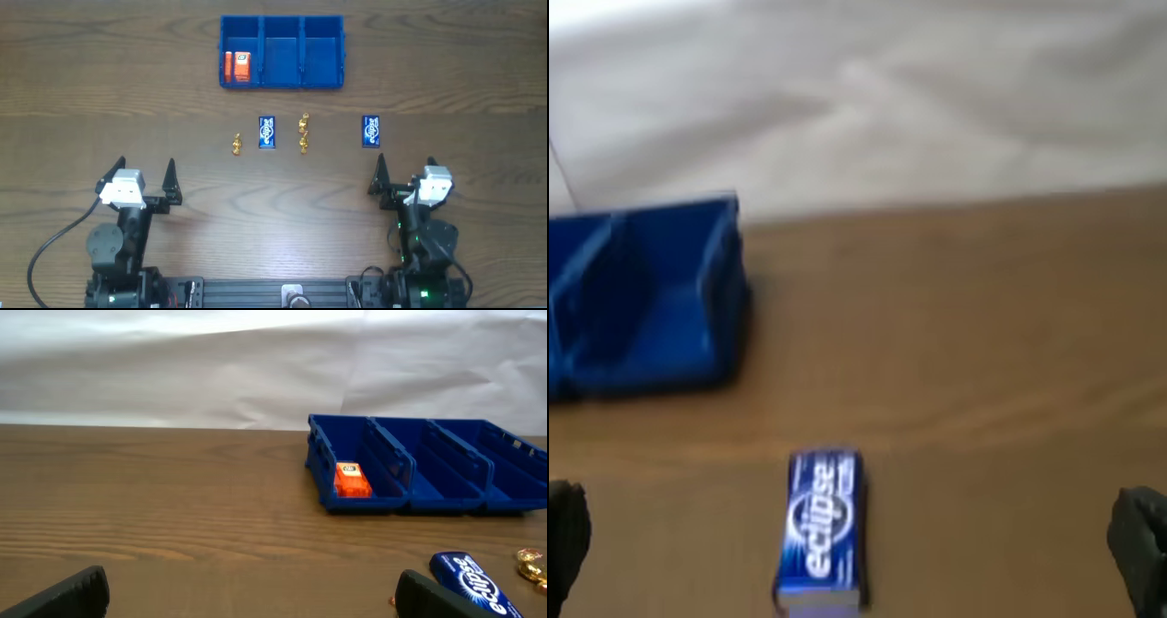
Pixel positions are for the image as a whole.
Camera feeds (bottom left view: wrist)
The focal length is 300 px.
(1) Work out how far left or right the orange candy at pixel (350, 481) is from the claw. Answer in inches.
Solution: 4.8 inches to the right, roughly.
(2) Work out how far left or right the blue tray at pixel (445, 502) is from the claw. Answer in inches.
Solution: 9.3 inches to the right, roughly.
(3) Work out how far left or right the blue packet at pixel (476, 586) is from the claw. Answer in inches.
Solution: 8.0 inches to the right, roughly.
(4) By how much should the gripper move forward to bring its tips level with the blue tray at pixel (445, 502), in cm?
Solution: 26.9 centimetres.
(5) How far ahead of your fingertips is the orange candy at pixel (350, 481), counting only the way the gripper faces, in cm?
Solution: It's 29.4 centimetres.
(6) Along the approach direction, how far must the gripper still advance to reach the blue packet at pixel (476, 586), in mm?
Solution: 140 millimetres from the fingertips.
